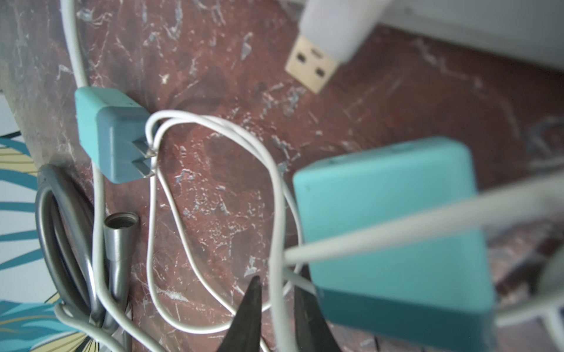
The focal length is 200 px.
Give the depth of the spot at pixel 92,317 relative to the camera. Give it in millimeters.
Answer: I'd estimate 212 mm.
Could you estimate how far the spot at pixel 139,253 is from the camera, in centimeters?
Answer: 19.0 cm, roughly.
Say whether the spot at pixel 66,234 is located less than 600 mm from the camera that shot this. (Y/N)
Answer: Y
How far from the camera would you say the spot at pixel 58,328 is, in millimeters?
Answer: That's 344 mm.
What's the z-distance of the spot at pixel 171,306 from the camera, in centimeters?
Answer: Depth: 18.0 cm.
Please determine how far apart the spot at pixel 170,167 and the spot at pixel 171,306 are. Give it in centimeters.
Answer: Approximately 12.9 cm.
